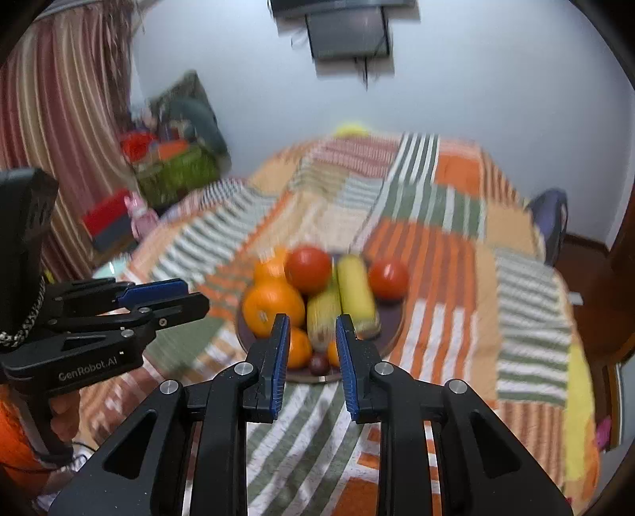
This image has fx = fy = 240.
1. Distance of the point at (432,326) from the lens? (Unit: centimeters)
23.0
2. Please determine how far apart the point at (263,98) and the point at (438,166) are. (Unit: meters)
1.184
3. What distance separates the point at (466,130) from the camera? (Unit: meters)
0.944
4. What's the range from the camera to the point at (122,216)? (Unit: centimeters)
81.7
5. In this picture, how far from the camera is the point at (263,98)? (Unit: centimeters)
119.5
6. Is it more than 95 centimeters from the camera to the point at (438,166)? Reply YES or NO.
NO
